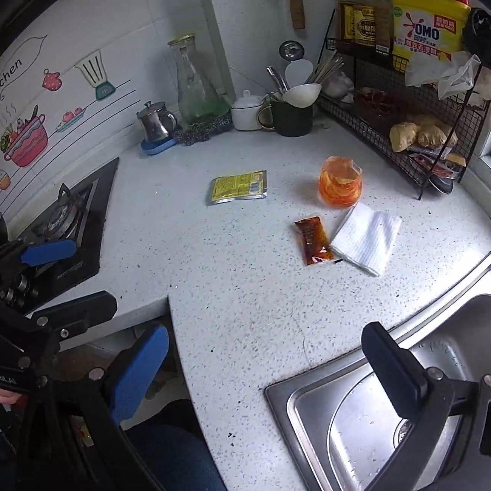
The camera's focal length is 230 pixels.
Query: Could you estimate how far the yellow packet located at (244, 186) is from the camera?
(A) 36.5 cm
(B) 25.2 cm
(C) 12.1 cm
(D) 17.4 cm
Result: (A)
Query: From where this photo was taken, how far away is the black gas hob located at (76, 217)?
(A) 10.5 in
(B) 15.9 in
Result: (B)
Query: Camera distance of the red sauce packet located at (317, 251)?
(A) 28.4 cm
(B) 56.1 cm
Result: (A)
